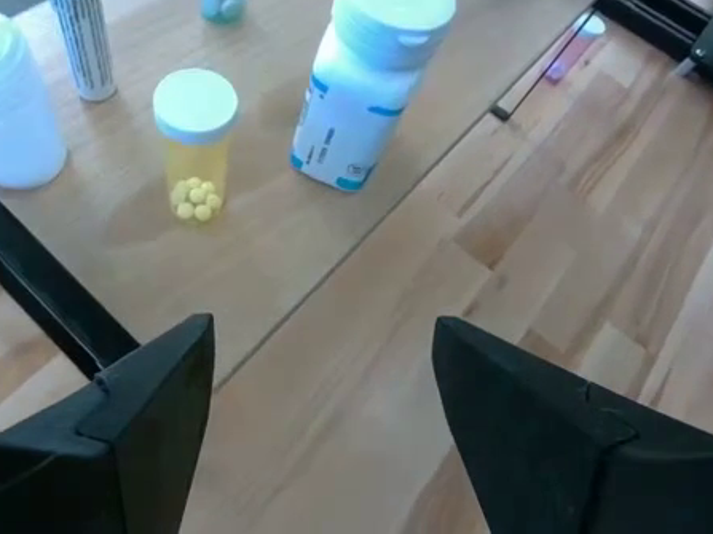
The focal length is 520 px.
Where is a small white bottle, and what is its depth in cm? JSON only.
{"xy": [90, 82], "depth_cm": 22.1}
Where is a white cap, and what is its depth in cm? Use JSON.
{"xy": [193, 94], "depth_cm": 16.2}
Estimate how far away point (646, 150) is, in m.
0.478
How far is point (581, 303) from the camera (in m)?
0.392
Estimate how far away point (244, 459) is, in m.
0.309
